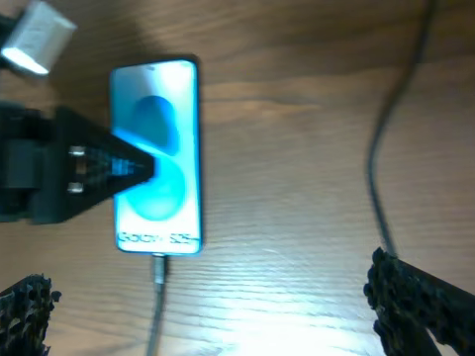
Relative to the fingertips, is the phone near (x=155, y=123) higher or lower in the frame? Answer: higher
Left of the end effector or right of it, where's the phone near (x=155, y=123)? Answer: left
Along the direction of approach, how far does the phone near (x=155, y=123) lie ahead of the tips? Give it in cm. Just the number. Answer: 18.7
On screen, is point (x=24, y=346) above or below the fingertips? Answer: below
